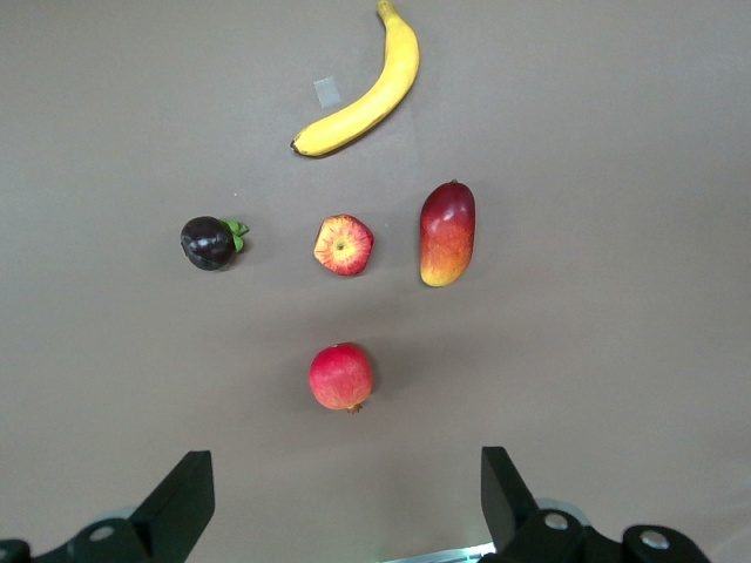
From this view, does the apple appear narrower than 3.6cm?
=> no
Moving the banana toward the apple: up or down, as seen in the picture?
=> down
